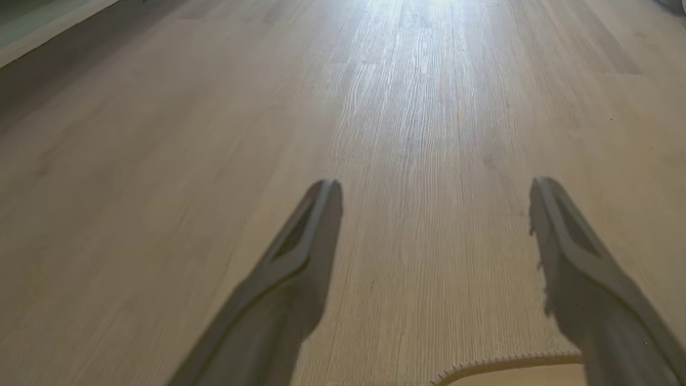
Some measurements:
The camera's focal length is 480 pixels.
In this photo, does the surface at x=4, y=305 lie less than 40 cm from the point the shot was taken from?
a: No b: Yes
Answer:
a
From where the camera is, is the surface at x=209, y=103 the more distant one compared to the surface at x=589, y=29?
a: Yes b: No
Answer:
b
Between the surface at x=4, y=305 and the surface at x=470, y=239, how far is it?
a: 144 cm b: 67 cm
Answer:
b
